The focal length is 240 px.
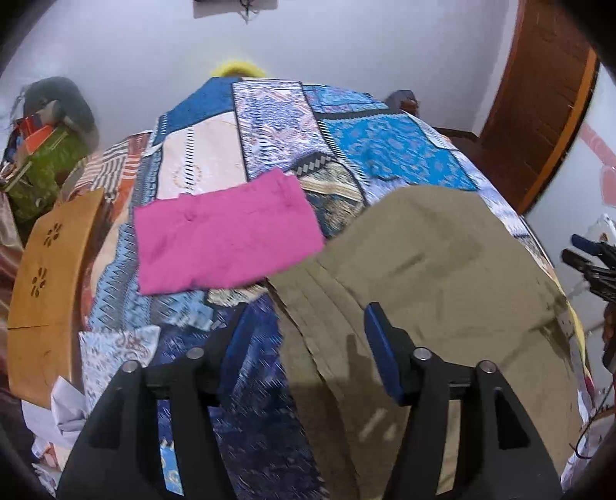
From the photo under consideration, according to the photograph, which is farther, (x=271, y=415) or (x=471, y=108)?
(x=471, y=108)

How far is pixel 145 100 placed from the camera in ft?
2.829

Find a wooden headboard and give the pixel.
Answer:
[46, 292]

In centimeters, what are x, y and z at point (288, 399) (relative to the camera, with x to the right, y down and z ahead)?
(-1.7, 12.2, 16.3)

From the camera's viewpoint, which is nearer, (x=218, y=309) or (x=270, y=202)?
(x=218, y=309)

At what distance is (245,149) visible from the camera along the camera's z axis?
39.6 cm

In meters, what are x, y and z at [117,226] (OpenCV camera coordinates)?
(-0.366, -0.041, 0.340)

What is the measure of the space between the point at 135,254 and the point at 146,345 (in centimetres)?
16.8

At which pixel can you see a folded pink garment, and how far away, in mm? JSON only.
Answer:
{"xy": [227, 239], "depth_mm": 306}

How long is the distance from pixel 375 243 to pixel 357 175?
0.147 metres

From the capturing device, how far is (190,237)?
0.998 ft

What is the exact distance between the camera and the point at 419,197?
242mm

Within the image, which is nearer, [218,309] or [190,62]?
[218,309]

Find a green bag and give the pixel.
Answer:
(42, 169)

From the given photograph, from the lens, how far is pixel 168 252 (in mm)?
293

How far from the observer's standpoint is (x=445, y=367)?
6.3 cm

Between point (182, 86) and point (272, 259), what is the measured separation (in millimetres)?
1240

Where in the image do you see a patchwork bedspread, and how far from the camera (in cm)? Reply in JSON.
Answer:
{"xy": [270, 127], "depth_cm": 40.8}

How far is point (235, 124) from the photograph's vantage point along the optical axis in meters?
0.407

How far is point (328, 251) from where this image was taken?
23.3cm

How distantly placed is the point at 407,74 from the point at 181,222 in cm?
167.6
